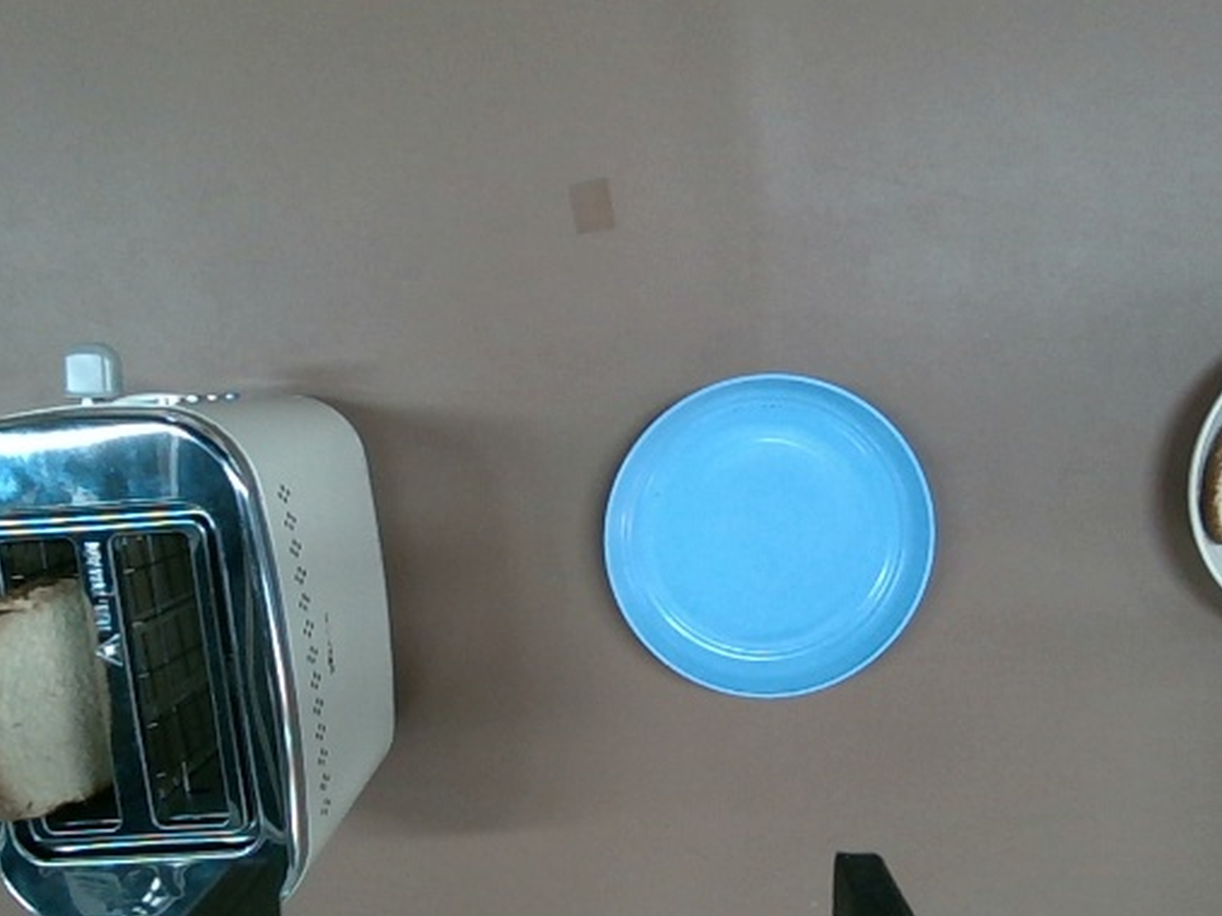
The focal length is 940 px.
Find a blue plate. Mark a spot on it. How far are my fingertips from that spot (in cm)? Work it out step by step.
Where the fingertips would meet: pixel (563, 874), depth: about 16.4 cm
Blue plate: pixel (772, 521), depth: about 57.6 cm
Forward = object depth - fingertip depth = 57.6 - 16.4 = 41.2 cm
Right of the fingertips: about 10.3 cm
Down from the fingertips: about -6.2 cm
Straight-line distance = sqrt(forward^2 + right^2 + down^2) = sqrt(41.2^2 + 10.3^2 + (-6.2)^2) = 42.9 cm
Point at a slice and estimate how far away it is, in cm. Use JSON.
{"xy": [22, 702], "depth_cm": 39.7}
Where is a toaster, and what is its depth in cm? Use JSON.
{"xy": [210, 521], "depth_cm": 40.8}
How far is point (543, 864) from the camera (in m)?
0.628
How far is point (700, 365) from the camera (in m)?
0.571
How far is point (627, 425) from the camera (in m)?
0.578
